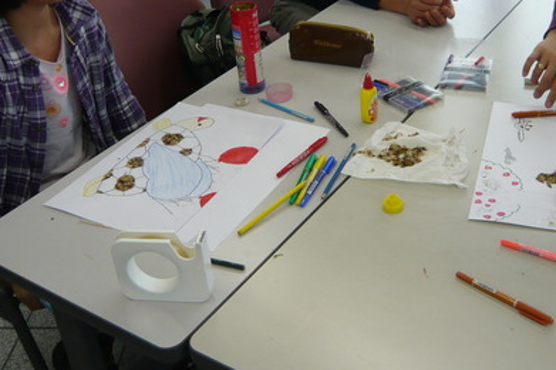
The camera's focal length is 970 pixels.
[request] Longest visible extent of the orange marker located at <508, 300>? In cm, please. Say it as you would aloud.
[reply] Thirteen centimetres.
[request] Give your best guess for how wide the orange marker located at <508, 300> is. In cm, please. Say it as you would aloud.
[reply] One centimetre.
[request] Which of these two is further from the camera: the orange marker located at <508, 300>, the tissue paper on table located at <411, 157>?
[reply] The tissue paper on table.
